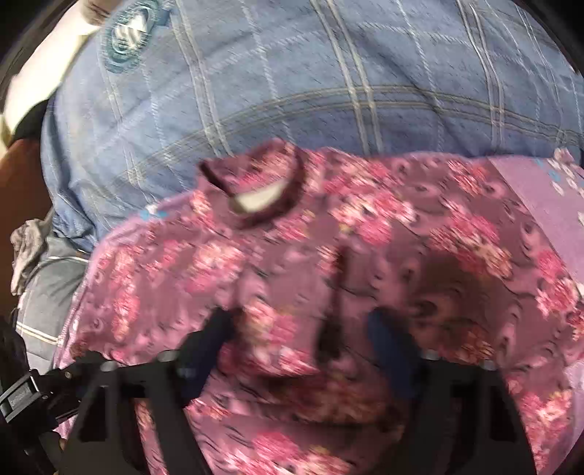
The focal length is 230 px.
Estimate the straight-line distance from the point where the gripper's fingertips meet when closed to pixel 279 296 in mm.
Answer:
16

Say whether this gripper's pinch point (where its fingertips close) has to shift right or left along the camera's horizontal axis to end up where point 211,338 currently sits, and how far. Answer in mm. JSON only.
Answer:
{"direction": "left", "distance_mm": 38}

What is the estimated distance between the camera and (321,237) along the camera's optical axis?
0.159 m

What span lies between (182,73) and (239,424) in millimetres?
319

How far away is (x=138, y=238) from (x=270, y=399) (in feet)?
0.878

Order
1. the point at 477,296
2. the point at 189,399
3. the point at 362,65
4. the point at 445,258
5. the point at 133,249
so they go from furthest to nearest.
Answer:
1. the point at 133,249
2. the point at 362,65
3. the point at 445,258
4. the point at 477,296
5. the point at 189,399

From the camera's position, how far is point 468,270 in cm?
10.2

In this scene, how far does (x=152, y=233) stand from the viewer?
24.3cm

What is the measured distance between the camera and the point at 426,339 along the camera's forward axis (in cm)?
9.1

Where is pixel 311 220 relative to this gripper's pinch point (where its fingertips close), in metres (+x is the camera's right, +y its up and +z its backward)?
(0.012, 0.058, -0.044)

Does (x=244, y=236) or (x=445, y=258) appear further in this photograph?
(x=244, y=236)

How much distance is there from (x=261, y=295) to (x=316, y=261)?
4.2cm

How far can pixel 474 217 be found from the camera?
120 millimetres

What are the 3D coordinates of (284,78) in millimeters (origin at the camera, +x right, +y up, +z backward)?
(-9, 160, -166)

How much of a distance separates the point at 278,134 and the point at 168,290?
7.03 inches

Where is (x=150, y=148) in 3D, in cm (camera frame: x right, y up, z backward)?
(-18.9, 13.1, -22.7)

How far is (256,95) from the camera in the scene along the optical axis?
18.0 cm

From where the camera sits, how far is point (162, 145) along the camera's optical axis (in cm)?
22.4

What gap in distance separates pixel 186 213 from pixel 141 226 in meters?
0.101

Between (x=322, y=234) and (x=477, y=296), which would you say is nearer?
(x=477, y=296)

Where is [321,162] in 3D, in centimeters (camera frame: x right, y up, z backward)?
(2.5, 7.9, -19.5)

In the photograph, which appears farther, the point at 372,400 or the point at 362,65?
the point at 362,65

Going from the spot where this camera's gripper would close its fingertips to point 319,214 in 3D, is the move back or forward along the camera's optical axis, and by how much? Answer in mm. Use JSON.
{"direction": "forward", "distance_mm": 45}

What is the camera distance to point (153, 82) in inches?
6.95

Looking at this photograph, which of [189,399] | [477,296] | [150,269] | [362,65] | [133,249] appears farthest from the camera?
[133,249]

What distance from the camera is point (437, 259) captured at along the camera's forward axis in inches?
4.51

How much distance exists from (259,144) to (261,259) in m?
0.124
